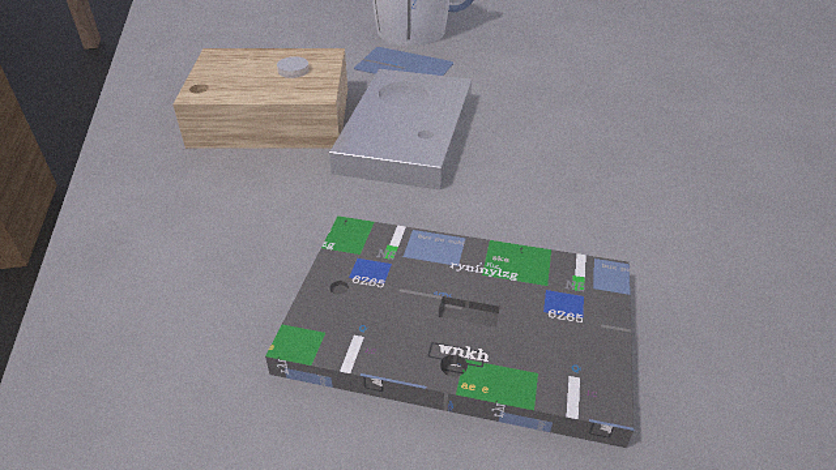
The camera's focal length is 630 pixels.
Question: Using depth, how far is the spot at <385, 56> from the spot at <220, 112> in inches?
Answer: 8

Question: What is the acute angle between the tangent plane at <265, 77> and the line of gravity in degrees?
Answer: 90

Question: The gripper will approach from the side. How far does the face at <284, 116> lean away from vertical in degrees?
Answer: 0

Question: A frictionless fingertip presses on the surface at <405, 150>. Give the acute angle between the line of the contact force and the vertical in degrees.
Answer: 0

